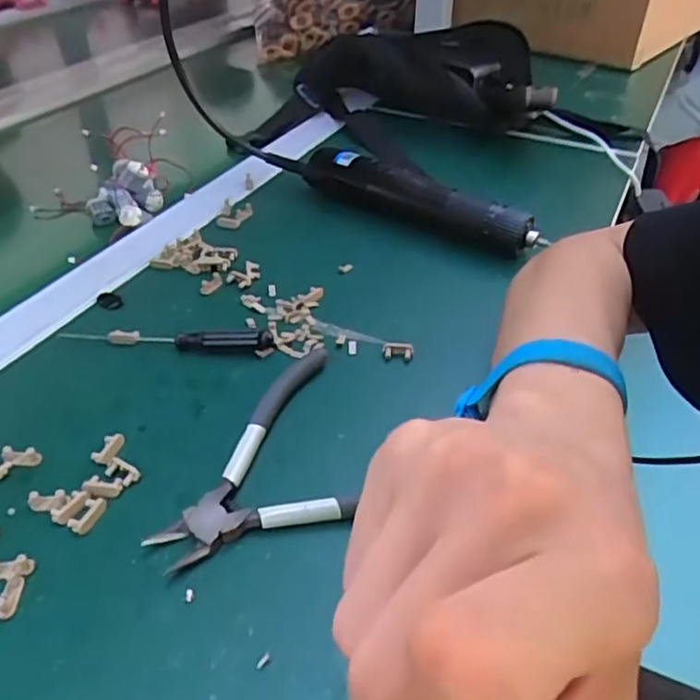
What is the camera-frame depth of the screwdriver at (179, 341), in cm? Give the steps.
Edges: (60, 337), (273, 337)
True span parallel to the image plane ~ 13.5 cm
Apparent span = 273 - 60 = 213 px
Focal length ~ 630 px
Depth = focal length * true span / apparent span = 630 * 13.5 / 213 = 39.9 cm
